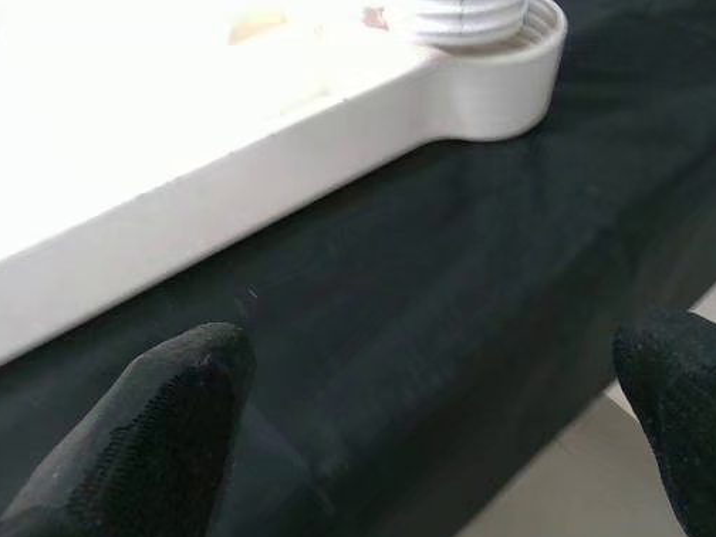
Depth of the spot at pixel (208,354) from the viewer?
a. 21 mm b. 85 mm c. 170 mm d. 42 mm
b.
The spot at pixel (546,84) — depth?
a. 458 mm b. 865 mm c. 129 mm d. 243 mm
d.
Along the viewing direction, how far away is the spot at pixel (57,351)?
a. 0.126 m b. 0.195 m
b.
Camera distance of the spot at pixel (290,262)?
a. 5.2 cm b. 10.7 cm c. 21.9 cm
c.
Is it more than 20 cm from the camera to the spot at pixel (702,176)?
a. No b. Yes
b.
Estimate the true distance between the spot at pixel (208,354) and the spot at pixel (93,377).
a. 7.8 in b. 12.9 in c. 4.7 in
c.
